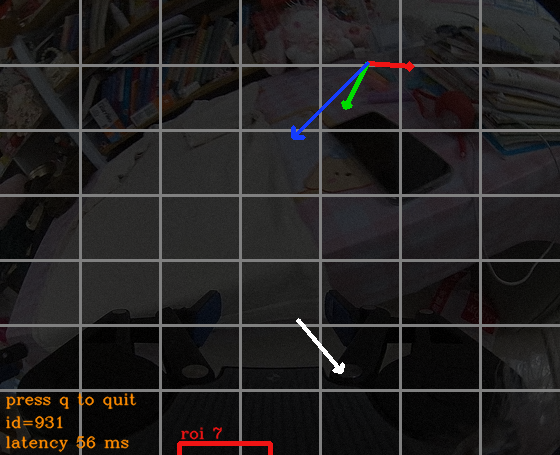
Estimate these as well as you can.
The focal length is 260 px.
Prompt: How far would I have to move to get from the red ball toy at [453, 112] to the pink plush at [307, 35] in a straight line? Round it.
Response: approx 45 cm

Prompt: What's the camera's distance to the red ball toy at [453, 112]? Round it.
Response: Roughly 20 cm from the viewpoint.

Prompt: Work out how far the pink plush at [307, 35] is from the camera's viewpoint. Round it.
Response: It's 48 cm away.

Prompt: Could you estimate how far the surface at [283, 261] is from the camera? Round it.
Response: It's about 21 cm away.

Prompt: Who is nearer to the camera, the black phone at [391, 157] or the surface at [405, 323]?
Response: The surface at [405, 323], I think.

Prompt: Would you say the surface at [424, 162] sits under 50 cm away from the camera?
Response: Yes

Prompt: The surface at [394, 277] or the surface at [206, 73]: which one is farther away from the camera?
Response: The surface at [206, 73], by depth.

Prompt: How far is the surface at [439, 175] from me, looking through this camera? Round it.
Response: It's 20 cm away.

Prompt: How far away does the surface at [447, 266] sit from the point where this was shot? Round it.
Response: The camera is 24 cm from the surface at [447, 266].

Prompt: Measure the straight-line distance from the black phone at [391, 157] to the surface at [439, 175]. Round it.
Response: roughly 5 cm

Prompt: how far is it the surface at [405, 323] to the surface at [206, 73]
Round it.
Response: Estimated: 80 cm.

